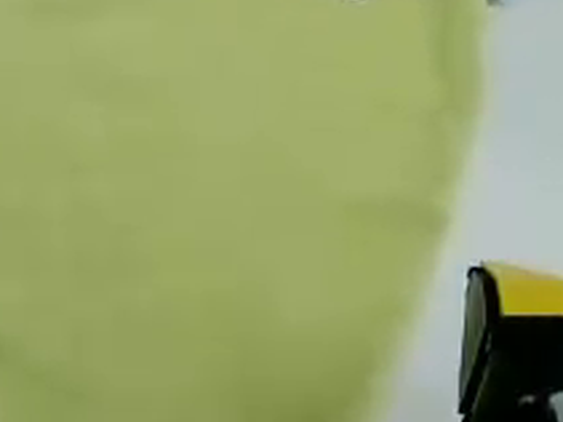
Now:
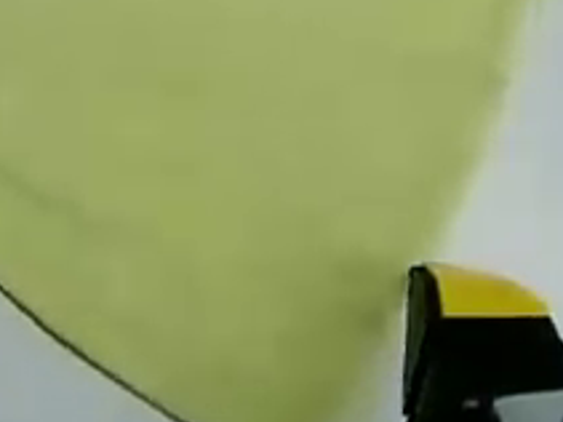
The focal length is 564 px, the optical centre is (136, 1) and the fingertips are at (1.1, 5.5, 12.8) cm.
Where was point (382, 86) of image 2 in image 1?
[322, 249]
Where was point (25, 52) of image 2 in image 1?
out of view
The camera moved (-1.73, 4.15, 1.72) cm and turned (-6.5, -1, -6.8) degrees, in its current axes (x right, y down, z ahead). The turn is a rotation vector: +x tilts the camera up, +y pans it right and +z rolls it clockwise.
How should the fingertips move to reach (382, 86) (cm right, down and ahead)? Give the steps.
Match in image 1: (322, 249)
Lens distortion: too large to triangulate
Estimated depth: about 15.0 cm
Right of the camera: about 7.1 cm
Down from the camera: about 2.4 cm
From the fingertips = (right, down, depth) - fingertips = (7.1, 2.4, 15.0) - (1.1, 5.5, 12.8) = (6.0, -3.1, 2.2) cm
Between the fingers? no
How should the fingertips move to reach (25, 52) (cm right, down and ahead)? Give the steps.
Match in image 1: out of view, so can't triangulate
Estimated depth: about 17.7 cm
Right of the camera = (x - centre x) * depth / focal length = (25 - 136) * 17.7 / 564 = -3.5 cm
Down from the camera = (y - centre y) * depth / focal length = (52 - 1) * 17.7 / 564 = 1.6 cm
From the fingertips = (right, down, depth) - fingertips = (-3.5, 1.6, 17.7) - (1.1, 5.5, 12.8) = (-4.6, -3.9, 4.9) cm
Between the fingers? no
